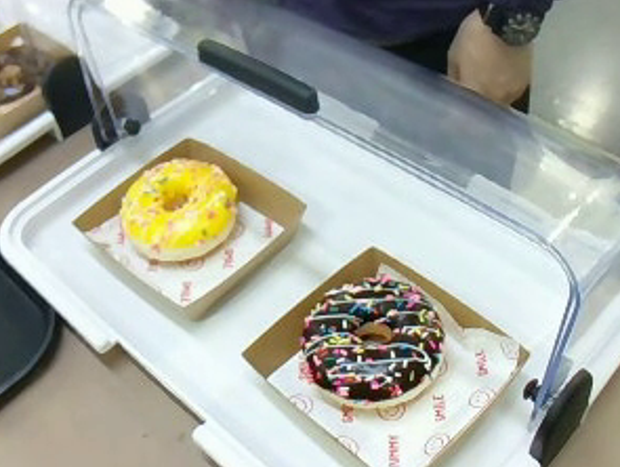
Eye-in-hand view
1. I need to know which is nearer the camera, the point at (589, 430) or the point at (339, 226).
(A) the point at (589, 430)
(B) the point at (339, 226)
(A)
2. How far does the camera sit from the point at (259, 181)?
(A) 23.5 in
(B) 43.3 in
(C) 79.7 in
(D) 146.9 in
(A)
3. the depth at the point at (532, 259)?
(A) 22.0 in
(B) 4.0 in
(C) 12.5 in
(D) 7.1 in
(A)
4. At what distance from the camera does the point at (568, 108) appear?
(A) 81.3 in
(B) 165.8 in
(A)
